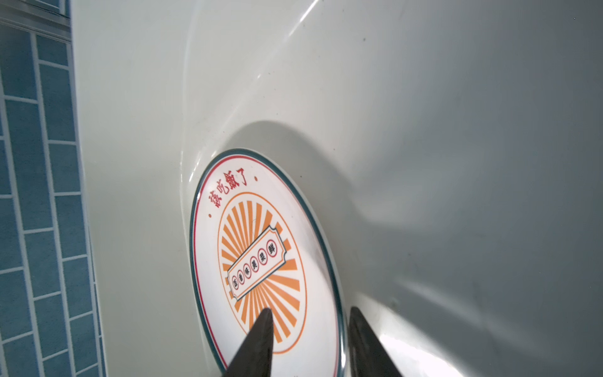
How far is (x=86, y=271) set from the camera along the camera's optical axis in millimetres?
454

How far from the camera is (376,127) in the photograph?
88 millimetres

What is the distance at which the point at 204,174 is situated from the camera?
16.4 centimetres

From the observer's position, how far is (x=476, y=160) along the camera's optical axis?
6.9cm

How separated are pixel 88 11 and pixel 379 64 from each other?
0.420 ft

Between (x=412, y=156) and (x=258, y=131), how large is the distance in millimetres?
106

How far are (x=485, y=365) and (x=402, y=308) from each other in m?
0.029

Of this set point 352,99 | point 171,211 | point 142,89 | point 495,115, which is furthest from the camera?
point 171,211

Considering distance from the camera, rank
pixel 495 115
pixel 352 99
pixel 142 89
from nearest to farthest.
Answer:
pixel 495 115
pixel 352 99
pixel 142 89

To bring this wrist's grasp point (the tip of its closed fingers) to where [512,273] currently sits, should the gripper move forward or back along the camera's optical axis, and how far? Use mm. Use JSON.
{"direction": "back", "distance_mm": 28}

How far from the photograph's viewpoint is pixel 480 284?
72 mm

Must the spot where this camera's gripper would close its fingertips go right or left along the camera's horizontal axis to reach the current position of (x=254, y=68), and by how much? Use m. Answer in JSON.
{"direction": "left", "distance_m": 0.028}

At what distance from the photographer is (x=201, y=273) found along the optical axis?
192mm

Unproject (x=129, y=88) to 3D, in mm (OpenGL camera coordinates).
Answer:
(-109, 63, -131)

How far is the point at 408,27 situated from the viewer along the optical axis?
7.7 cm

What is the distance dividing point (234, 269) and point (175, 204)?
0.100 metres

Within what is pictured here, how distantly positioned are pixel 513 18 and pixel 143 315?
0.289m

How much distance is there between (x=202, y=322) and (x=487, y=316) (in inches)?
8.19

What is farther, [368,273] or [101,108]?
[101,108]

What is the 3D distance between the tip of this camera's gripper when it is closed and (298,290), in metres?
0.026

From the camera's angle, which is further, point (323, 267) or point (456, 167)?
point (323, 267)

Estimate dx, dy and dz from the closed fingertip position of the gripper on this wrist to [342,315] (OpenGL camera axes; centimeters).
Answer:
(1.8, -0.1, -0.5)

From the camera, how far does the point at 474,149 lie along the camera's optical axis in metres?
0.069

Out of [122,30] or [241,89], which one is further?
[241,89]

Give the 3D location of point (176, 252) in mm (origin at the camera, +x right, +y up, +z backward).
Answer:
(-132, -53, -215)

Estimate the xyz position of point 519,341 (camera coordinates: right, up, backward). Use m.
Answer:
(0.068, -0.043, -0.067)

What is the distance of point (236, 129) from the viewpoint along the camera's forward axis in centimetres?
16.4
